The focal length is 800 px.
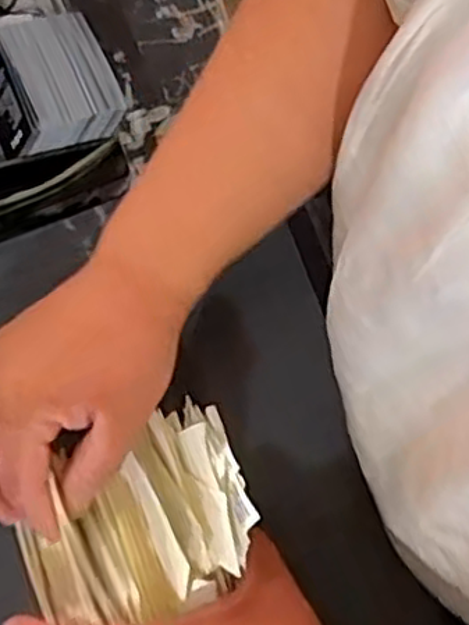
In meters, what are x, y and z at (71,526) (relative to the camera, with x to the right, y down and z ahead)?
(-0.078, 0.102, 0.423)

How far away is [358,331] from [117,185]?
0.270 meters

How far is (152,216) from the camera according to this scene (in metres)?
0.392

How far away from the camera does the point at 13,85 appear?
0.507 meters

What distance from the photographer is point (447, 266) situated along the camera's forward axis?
0.896 ft

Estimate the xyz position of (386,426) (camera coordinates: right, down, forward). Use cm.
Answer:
(7.2, 5.2, 39.0)

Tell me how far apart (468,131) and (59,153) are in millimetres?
341

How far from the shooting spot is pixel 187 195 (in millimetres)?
389

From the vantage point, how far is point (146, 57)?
0.615 m

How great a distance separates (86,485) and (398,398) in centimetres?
16.1

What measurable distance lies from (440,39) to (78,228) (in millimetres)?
341

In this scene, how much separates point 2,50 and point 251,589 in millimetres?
352

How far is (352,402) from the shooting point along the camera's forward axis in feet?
1.404

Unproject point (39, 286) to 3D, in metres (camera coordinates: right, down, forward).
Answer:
(-0.125, -0.019, 0.534)

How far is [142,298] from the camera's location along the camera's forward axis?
0.398m

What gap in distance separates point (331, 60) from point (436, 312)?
0.473 ft

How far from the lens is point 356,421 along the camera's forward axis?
1.426ft

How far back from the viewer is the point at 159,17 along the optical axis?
24.65 inches
